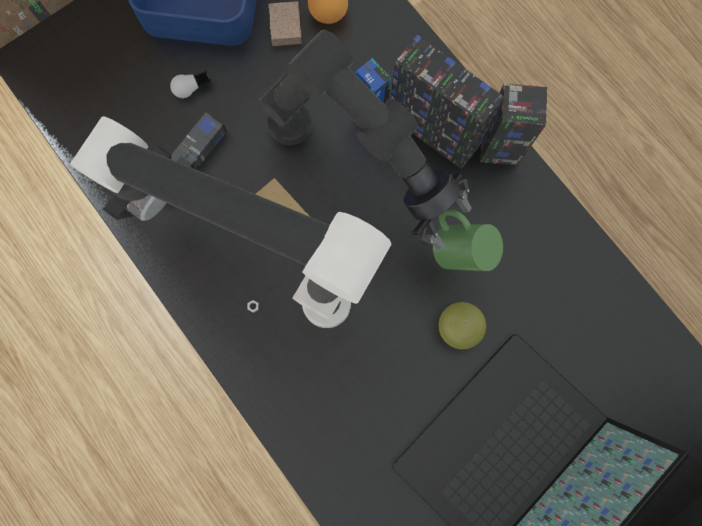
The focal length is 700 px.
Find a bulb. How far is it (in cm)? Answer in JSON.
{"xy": [188, 84], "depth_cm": 130.6}
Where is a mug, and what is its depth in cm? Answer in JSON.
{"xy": [468, 245], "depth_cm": 106.1}
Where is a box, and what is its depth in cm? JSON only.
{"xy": [515, 124], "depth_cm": 112.7}
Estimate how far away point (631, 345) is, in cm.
124.6
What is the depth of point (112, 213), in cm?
103.3
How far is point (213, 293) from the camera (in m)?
1.268
